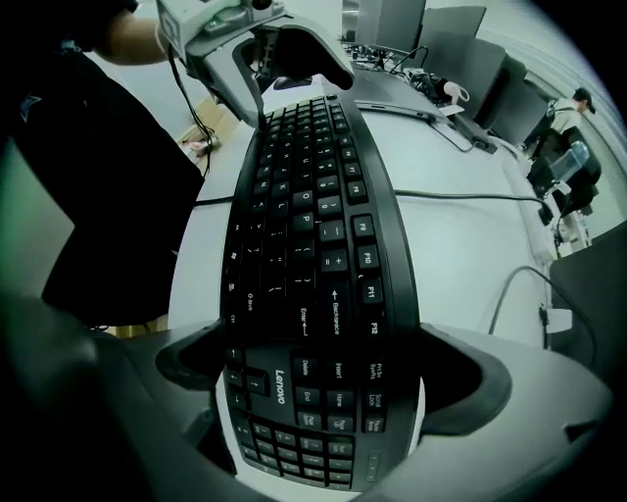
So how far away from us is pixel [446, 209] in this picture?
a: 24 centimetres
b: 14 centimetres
b
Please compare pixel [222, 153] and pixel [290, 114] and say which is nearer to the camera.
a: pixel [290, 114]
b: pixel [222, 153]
a
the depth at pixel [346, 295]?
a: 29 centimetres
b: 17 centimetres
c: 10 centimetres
c
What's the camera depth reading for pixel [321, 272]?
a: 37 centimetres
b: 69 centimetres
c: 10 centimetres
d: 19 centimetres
c
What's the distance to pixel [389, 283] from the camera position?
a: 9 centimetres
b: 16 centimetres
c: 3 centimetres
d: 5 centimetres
a
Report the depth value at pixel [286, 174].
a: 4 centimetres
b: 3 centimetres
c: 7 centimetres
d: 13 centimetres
d
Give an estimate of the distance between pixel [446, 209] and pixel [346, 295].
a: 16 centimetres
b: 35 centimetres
a
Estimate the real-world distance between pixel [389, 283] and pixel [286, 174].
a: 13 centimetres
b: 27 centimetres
a
